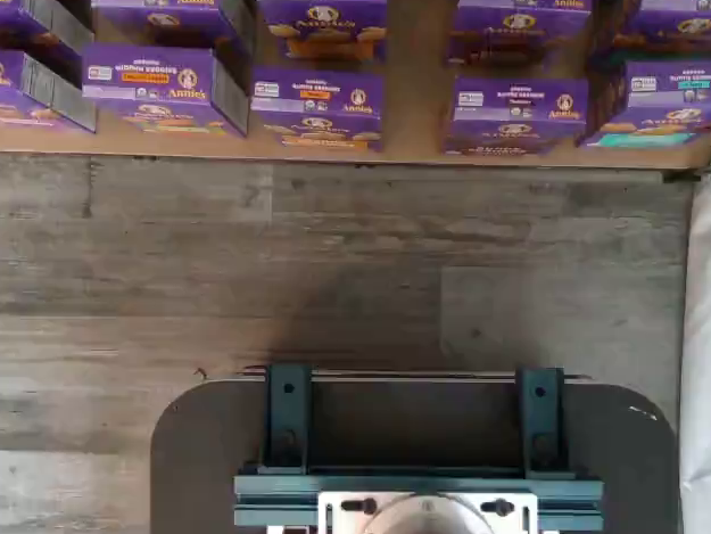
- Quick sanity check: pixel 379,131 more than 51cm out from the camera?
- yes
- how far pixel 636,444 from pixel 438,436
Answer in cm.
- 18.7cm
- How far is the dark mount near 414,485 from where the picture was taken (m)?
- 0.592m
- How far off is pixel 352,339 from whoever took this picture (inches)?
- 39.2in
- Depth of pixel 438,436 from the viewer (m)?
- 0.662m
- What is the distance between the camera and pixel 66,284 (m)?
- 1.012m
